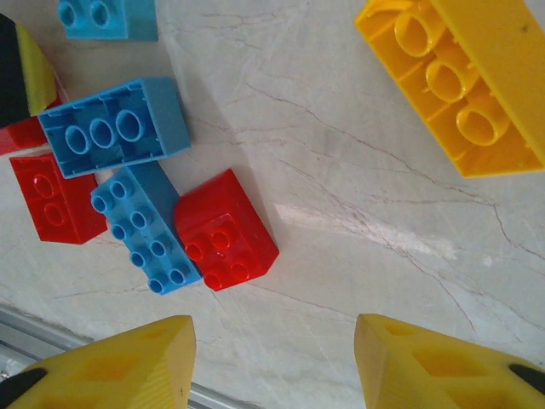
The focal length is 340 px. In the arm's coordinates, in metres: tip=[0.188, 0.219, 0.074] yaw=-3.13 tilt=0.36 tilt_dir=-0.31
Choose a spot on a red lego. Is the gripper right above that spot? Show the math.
Red lego: pixel (224, 236)
Spot straight below the gripper: (321, 236)
Offset right in the picture ≈ -0.038 m
Offset up in the picture ≈ 0.003 m
Picture right, in the arm's axes = (cos(yaw), sin(yaw)) = (cos(-3.13), sin(-3.13)) = (-1.000, -0.012)
Picture up, in the arm's axes = (-sin(yaw), cos(yaw)) = (0.012, -1.000)
Move = offset right × picture right + offset up × picture up = -0.038 × (-1.000, -0.012) + 0.003 × (0.012, -1.000) = (0.038, -0.003) m
Target = tip + move = (0.188, 0.219) + (0.038, -0.003) = (0.226, 0.216) m
Length of the move = √(0.038² + (-0.003)²) = 0.038 m
Lined up (within 0.02 m)? 0.038 ≥ 0.02, so no
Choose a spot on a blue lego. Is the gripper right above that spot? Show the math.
Blue lego: pixel (131, 123)
Spot straight below the gripper: (321, 236)
Offset right in the picture ≈ -0.077 m
Offset up in the picture ≈ 0.050 m
Picture right, in the arm's axes = (cos(yaw), sin(yaw)) = (cos(-3.13), sin(-3.13)) = (-1.000, -0.012)
Picture up, in the arm's axes = (-sin(yaw), cos(yaw)) = (0.012, -1.000)
Move = offset right × picture right + offset up × picture up = -0.077 × (-1.000, -0.012) + 0.050 × (0.012, -1.000) = (0.078, -0.049) m
Target = tip + move = (0.188, 0.219) + (0.078, -0.049) = (0.266, 0.170) m
Length of the move = √(0.078² + (-0.049)²) = 0.092 m
Lined up (within 0.02 m)? 0.092 ≥ 0.02, so no
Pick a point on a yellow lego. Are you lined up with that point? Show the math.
Yellow lego: pixel (464, 59)
Spot straight below the gripper: (321, 236)
Offset right in the picture ≈ 0.042 m
Offset up in the picture ≈ 0.071 m
Picture right, in the arm's axes = (cos(yaw), sin(yaw)) = (cos(-3.13), sin(-3.13)) = (-1.000, -0.012)
Picture up, in the arm's axes = (-sin(yaw), cos(yaw)) = (0.012, -1.000)
Move = offset right × picture right + offset up × picture up = 0.042 × (-1.000, -0.012) + 0.071 × (0.012, -1.000) = (-0.041, -0.072) m
Target = tip + move = (0.188, 0.219) + (-0.041, -0.072) = (0.147, 0.147) m
Length of the move = √((-0.041)² + (-0.072)²) = 0.083 m
Lined up (within 0.02 m)? 0.083 ≥ 0.02, so no
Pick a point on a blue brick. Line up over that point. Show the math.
Blue brick: pixel (137, 199)
Spot straight below the gripper: (321, 236)
Offset right in the picture ≈ -0.083 m
Offset up in the picture ≈ 0.015 m
Picture right, in the arm's axes = (cos(yaw), sin(yaw)) = (cos(-3.13), sin(-3.13)) = (-1.000, -0.012)
Picture up, in the arm's axes = (-sin(yaw), cos(yaw)) = (0.012, -1.000)
Move = offset right × picture right + offset up × picture up = -0.083 × (-1.000, -0.012) + 0.015 × (0.012, -1.000) = (0.083, -0.014) m
Target = tip + move = (0.188, 0.219) + (0.083, -0.014) = (0.271, 0.205) m
Length of the move = √(0.083² + (-0.014)²) = 0.084 m
Lined up to begin with (within 0.02 m)? 0.084 ≥ 0.02, so no
